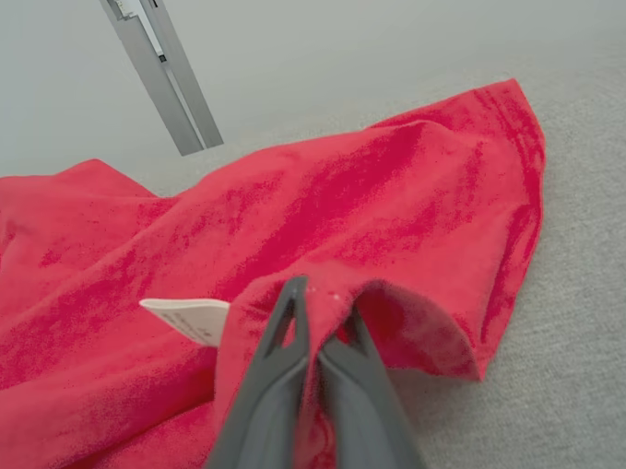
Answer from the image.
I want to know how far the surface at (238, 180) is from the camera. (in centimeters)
23.9 cm.
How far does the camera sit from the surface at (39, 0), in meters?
0.617 m.
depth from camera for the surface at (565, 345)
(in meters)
0.171 m.
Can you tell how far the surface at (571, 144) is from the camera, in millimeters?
268 mm.
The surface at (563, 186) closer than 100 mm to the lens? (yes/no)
No.
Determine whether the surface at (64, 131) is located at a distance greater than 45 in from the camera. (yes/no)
No.
